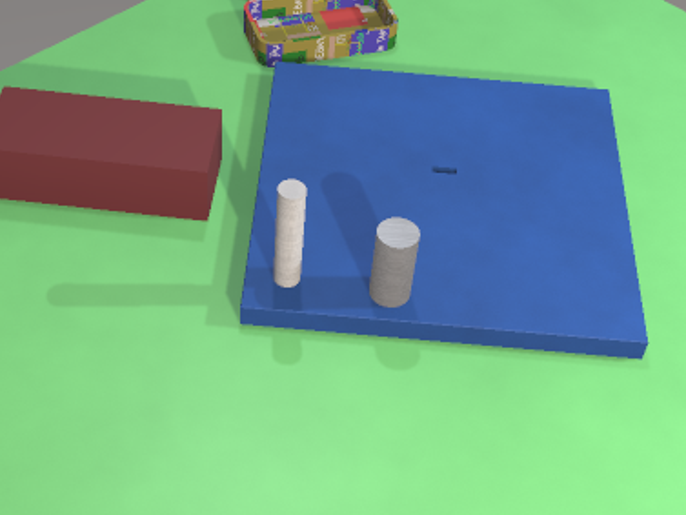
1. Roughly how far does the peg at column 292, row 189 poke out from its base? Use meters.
0.056
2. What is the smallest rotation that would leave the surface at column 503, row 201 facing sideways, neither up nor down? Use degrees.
90
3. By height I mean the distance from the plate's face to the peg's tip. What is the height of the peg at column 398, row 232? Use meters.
0.039
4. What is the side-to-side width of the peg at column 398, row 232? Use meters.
0.019
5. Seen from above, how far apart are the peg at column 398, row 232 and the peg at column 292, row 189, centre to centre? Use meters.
0.048
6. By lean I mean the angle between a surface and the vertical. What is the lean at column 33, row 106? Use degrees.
90
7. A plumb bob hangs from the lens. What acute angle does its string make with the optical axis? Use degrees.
44
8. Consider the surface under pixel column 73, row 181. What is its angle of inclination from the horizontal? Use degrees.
90
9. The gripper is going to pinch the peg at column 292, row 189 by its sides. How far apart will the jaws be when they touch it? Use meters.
0.013
